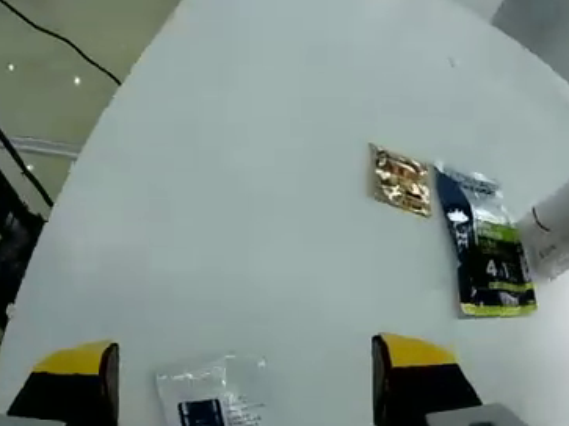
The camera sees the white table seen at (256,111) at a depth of 27.9 centimetres.
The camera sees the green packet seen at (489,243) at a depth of 27.2 centimetres.
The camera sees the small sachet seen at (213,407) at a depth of 15.6 centimetres.
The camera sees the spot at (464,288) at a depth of 23.9 centimetres.
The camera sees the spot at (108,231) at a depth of 18.9 centimetres.
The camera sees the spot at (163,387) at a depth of 15.4 centimetres.
